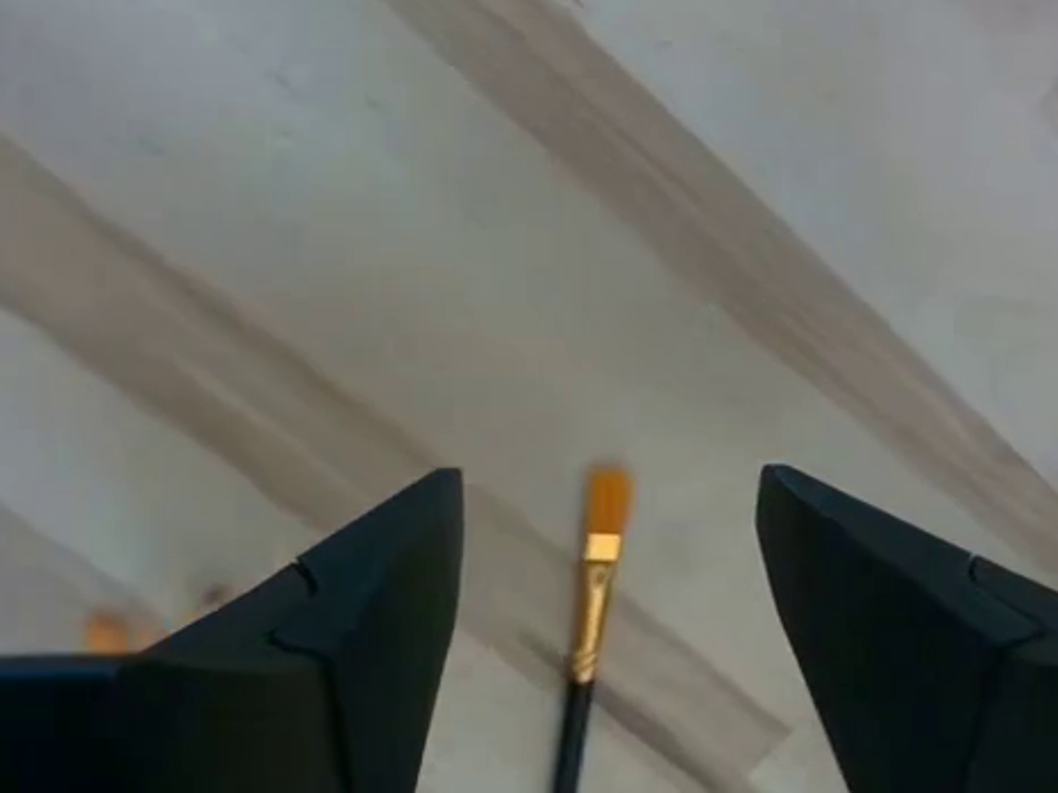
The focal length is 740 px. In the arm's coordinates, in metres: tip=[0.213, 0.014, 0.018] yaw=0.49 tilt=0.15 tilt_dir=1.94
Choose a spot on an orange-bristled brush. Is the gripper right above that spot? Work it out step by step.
Orange-bristled brush: at (611, 485)
Where the gripper would land: (613, 444)
Gap right in the image ≈ -0.001 m
Gap up in the image ≈ -0.008 m
Image right, in the arm's axes = (cos(yaw), sin(yaw)) = (cos(0.49), sin(0.49)) = (0.882, 0.471)
Image up, in the arm's axes = (-sin(yaw), cos(yaw)) = (-0.471, 0.882)
Move = gap right × image right + gap up × image up = -0.001 × (0.882, 0.471) + (-0.008) × (-0.471, 0.882) = (0.003, -0.008) m
Goal = tip + move = (0.213, 0.014) + (0.003, -0.008) = (0.216, 0.006) m
Distance to move = √(0.003² + (-0.008)²) = 0.009 m
Lined up (within 0.02 m)? 0.009 < 0.02, so yes
